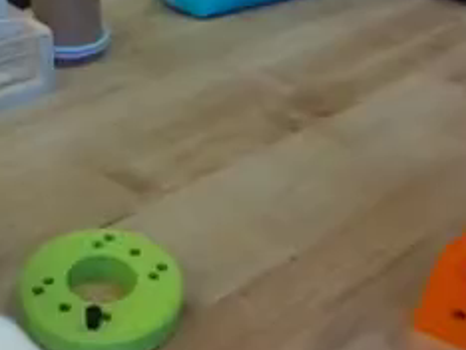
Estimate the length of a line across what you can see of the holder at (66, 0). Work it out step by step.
Physical span ≈ 5.5 cm
Edges: (35, 15), (99, 4)
Span in the image = √((99 − 35)² + (15 − 4)²) = 65 px
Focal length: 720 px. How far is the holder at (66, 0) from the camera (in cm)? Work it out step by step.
Depth = focal length × physical span / span in the image = 720 × 5.5 / 65 = 60.9 cm
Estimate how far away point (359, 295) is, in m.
0.41
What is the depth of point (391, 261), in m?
0.44
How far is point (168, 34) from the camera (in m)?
0.68
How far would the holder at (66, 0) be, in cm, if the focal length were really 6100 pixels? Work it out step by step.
Depth = focal length × physical span / span in the image = 6100 × 5.5 / 65 = 516.2 cm
